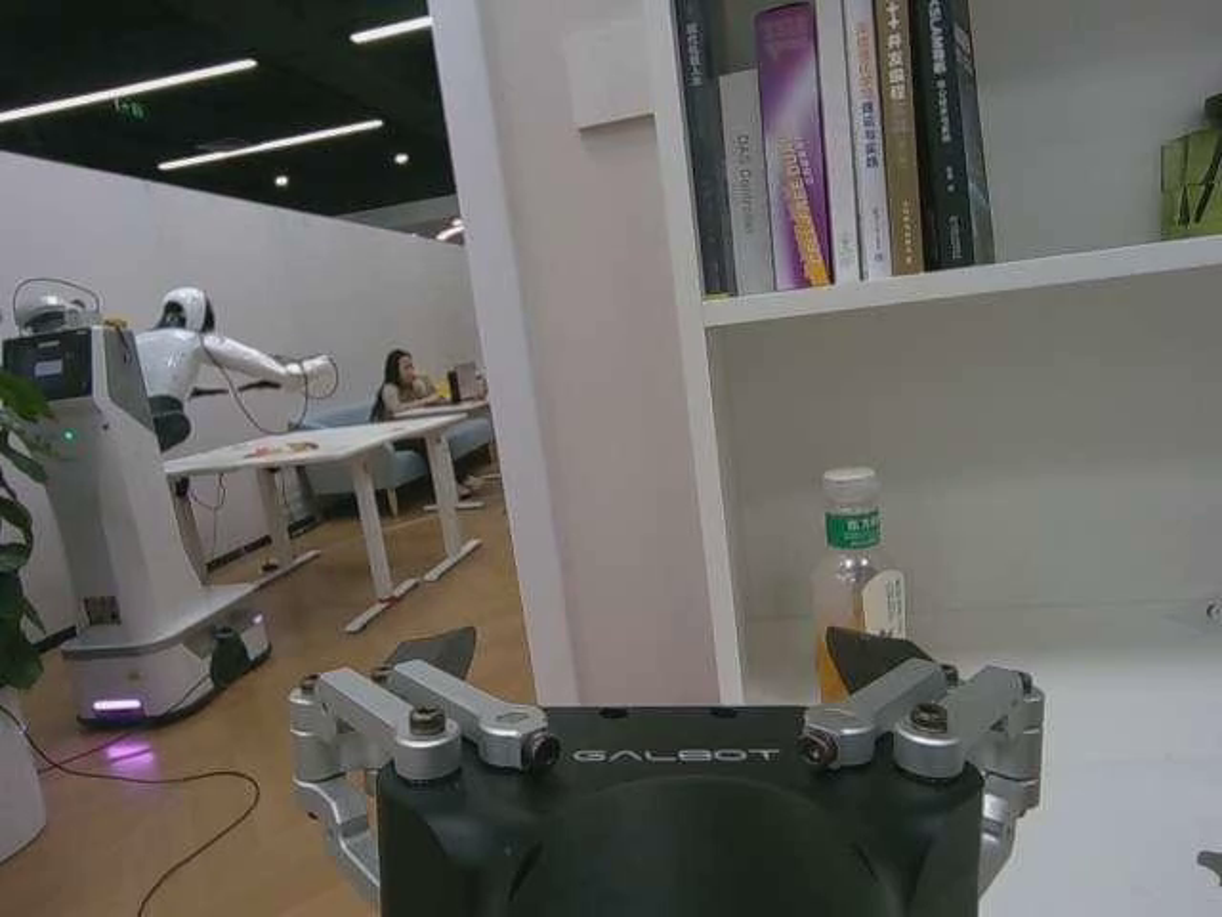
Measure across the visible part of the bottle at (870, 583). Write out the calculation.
Actual span ~ 6.7 cm
Edges: (814, 586), (904, 582)
Span in the image = sqrt((904 - 814)**2 + (586 - 582)**2) = 90 px
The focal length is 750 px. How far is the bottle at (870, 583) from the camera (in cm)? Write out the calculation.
Depth = focal length * actual span / span in the image = 750 * 6.7 / 90 = 55.8 cm
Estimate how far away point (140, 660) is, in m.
2.37
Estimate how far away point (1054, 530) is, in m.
0.75
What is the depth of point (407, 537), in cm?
449.9
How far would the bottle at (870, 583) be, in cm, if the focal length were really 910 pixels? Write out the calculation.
Depth = focal length * actual span / span in the image = 910 * 6.7 / 90 = 67.7 cm
